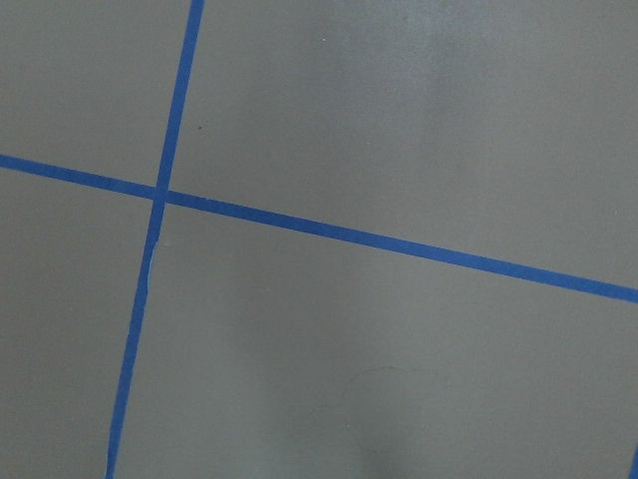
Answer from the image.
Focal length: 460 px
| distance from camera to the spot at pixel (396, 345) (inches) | 14 |
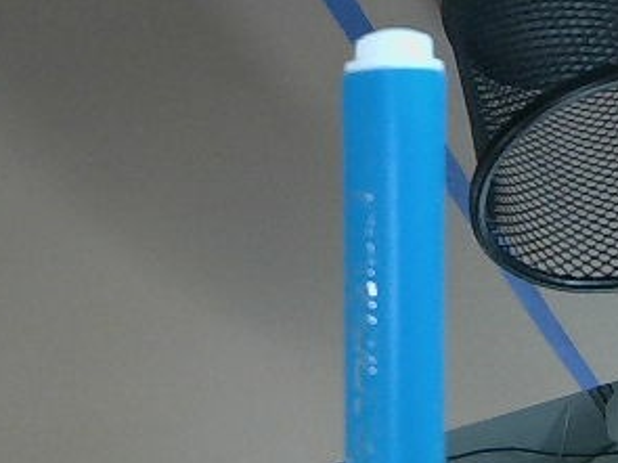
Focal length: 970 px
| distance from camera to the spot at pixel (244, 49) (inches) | 13 |
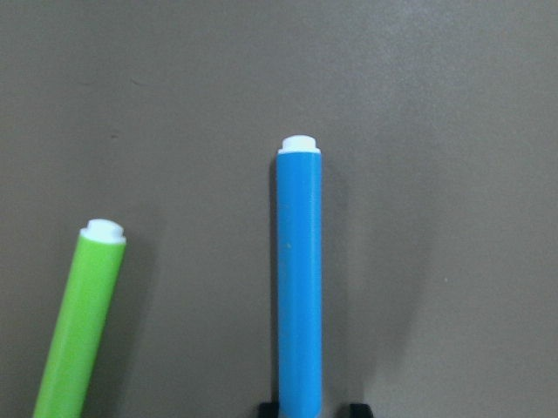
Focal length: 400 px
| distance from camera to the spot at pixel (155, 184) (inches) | 6 |
